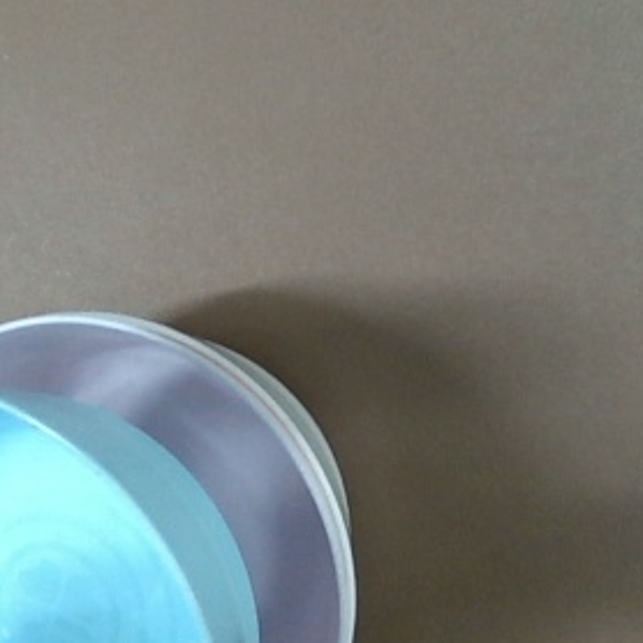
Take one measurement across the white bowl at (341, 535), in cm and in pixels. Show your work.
Physical span: about 10.0 cm
Edges: (42, 317), (355, 626)
Span in the image = sqrt((355 - 42)^2 + (626 - 317)^2) = 440 px
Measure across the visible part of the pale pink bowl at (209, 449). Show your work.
Physical span: about 10.0 cm
Edges: (42, 317), (355, 626)
Span in the image = sqrt((355 - 42)^2 + (626 - 317)^2) = 440 px
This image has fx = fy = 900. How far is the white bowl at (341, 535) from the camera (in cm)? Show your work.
Depth = focal length * physical span / span in the image = 900 * 10.0 / 440 = 20.5 cm
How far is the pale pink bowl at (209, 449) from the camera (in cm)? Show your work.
Depth = focal length * physical span / span in the image = 900 * 10.0 / 440 = 20.5 cm
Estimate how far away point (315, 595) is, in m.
0.205
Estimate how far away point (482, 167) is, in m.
0.209
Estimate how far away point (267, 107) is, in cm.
22.1
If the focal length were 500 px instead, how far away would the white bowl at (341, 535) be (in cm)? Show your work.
Depth = focal length * physical span / span in the image = 500 * 10.0 / 440 = 11.4 cm
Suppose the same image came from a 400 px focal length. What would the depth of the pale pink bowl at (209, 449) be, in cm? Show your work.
Depth = focal length * physical span / span in the image = 400 * 10.0 / 440 = 9.1 cm
